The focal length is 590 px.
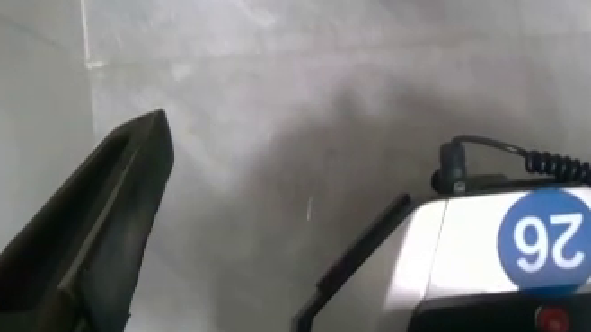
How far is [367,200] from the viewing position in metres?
0.768

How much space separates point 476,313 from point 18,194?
0.434 meters

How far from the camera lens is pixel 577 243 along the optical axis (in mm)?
514

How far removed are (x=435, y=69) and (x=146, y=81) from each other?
373 mm

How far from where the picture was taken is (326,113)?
76.1cm

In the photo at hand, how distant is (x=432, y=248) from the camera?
51.4 centimetres

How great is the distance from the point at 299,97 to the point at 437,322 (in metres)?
0.356

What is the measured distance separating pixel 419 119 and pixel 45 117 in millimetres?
442

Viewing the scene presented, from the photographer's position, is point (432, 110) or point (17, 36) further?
point (432, 110)

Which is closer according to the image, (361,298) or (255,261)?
(361,298)

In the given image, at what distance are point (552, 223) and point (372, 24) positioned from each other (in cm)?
36.6

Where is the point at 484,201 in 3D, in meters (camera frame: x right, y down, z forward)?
(0.169, 0.032, 0.515)

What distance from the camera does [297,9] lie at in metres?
0.759

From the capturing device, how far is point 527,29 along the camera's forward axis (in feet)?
2.499

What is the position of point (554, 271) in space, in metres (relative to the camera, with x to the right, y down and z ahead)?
(0.235, 0.096, 0.514)

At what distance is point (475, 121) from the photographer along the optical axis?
30.07 inches

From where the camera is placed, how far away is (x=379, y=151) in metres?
0.764

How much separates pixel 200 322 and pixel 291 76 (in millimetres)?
343

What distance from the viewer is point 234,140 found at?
0.767 meters

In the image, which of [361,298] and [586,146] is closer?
[361,298]

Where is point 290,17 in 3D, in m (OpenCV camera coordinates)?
(-0.006, -0.193, 0.760)
